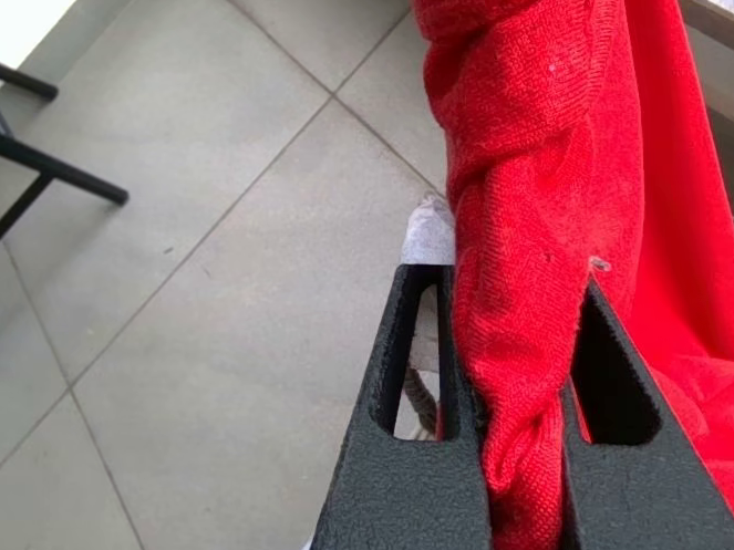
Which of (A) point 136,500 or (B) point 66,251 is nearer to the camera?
(A) point 136,500

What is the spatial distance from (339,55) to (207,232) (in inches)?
13.36

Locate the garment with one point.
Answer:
[534,123]

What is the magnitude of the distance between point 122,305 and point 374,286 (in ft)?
1.531

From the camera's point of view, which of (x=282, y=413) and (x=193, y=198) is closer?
(x=282, y=413)

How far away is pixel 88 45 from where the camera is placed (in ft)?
4.742

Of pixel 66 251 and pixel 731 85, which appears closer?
pixel 731 85

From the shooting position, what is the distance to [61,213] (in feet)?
4.406

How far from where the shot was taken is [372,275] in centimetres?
94.2

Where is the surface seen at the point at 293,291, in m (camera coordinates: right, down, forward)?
(-0.098, 0.022, 1.006)

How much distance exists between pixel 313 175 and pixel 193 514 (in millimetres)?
490

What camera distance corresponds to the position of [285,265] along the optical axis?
3.373ft

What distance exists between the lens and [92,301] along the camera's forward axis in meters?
1.223

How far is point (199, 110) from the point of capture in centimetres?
123.6

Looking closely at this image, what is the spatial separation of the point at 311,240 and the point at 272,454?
29.0 centimetres

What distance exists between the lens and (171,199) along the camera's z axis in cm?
119.9

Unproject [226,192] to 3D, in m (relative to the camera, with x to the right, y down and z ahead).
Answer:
(-0.216, -0.130, 1.138)

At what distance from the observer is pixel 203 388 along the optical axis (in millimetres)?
1042

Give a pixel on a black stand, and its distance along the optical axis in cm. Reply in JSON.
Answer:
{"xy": [18, 152], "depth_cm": 109.8}
